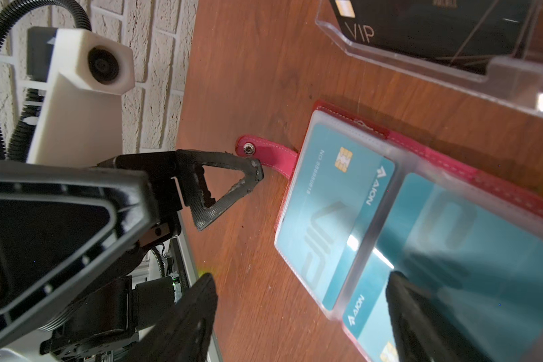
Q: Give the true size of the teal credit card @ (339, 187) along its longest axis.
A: 85 millimeters
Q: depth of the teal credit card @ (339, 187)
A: 120 millimeters
